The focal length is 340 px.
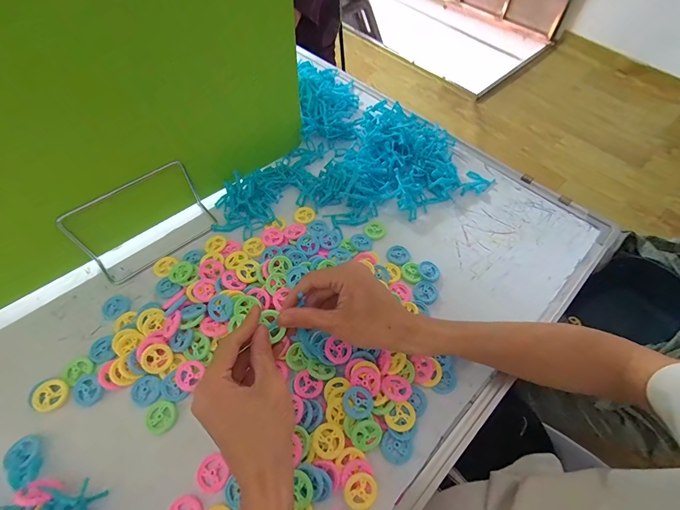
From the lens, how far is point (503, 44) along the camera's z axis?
5.783 ft

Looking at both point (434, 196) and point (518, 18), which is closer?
point (434, 196)

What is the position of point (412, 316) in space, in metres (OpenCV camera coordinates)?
(0.068, 0.058, 0.314)

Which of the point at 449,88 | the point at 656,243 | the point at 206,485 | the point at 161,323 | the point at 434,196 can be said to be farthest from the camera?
the point at 449,88

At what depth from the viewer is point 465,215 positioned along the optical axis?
0.486 metres

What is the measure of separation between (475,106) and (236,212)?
4.251 feet

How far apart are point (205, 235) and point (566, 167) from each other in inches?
50.42

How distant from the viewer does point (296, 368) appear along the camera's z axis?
1.175 feet

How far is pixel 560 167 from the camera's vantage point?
1217mm

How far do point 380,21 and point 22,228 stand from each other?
2592mm

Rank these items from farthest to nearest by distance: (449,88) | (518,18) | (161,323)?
1. (518,18)
2. (449,88)
3. (161,323)

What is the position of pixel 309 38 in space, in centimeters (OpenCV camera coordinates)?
(-7.8, -56.1, 87.0)

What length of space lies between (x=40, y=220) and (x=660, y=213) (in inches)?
65.33

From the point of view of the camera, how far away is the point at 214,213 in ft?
1.559

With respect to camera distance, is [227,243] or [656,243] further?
[656,243]

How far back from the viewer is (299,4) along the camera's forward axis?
79.5 centimetres

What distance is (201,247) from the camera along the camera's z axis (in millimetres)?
444

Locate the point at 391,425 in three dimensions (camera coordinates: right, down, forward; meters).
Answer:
(0.049, 0.164, 0.323)

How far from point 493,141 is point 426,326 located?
1298mm

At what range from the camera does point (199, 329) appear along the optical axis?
0.361 metres

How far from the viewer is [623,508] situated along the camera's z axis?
277 millimetres

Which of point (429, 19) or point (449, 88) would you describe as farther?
point (429, 19)

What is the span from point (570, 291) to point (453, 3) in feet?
6.639
